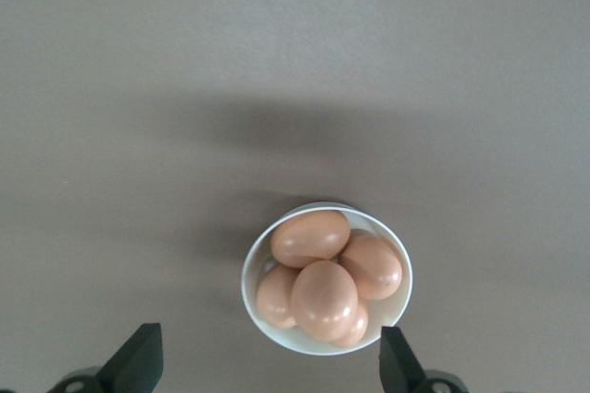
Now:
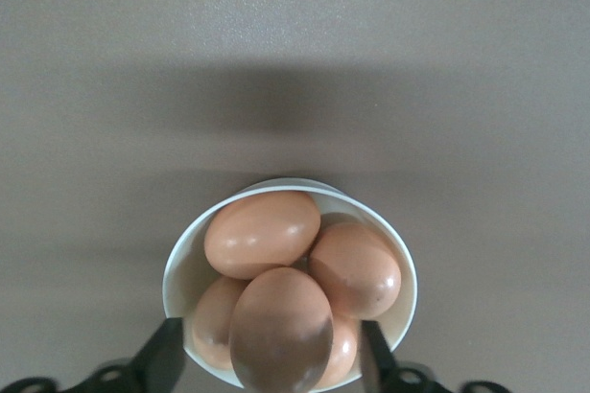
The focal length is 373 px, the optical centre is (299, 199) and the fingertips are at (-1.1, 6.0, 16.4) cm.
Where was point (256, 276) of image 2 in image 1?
[306, 265]
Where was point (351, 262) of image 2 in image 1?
[370, 260]
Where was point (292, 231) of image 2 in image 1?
[331, 237]
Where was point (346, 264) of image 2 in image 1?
[367, 261]
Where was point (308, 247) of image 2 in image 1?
[341, 249]
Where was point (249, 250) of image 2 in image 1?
[301, 248]
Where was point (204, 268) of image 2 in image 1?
[265, 260]
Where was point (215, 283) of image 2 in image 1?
[274, 269]
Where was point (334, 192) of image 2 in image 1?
[360, 212]
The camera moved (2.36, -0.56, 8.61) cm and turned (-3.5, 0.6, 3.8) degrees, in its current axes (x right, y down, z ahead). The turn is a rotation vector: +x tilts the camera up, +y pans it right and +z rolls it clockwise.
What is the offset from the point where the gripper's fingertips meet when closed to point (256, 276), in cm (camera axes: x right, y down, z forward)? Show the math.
In image 1: (306, 265)
Lens distortion: small
Corrected for the turn = (306, 265) rotated by (3.5, -0.6, -3.8) degrees = (306, 241)
Disparity in x = 306 - 256 = 50 px
Pixels from centre = 306 - 299 = 7 px
Depth = (focal length * move right - pixels from centre * move ahead) / disparity = (373 * 2.36 - 7 * 8.61) / 50 = (880.28 - 60.27) / 50 = 820.01 / 50 = 16.4 cm
Right of the camera = (x - centre x) * depth / focal length = (256 - 299) * 16.4 / 373 = -1.9 cm
Down from the camera = (y - centre y) * depth / focal length = (276 - 199) * 16.4 / 373 = 3.4 cm
Offset = (right, down, depth) - fingertips = (-1.9, 3.4, 16.4) - (-1.1, 6.0, 16.4) = (-0.8, -2.6, 0.0) cm
If I closed now, would that point be between the fingertips? no
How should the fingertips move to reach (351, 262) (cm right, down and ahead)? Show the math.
In image 1: (370, 260)
Lens distortion: small
Corrected for the turn = (370, 260) rotated by (3.5, -0.6, -3.8) degrees = (369, 232)
Disparity in y = 232 - 262 = -30 px
Pixels from centre = 232 - 199 = 33 px
Depth = (focal length * move down - pixels from centre * move ahead) / disparity = (373 * (-0.56) - 33 * 8.61) / (-30) = (-208.88 - 284.13) / (-30) = -493.01 / (-30) = 16.4 cm
Right of the camera = (x - centre x) * depth / focal length = (351 - 299) * 16.4 / 373 = 2.3 cm
Down from the camera = (y - centre y) * depth / focal length = (262 - 199) * 16.4 / 373 = 2.8 cm
Offset = (right, down, depth) - fingertips = (2.3, 2.8, 16.4) - (-1.1, 6.0, 16.4) = (3.4, -3.2, 0.0) cm
If I closed now, would that point be between the fingertips? no
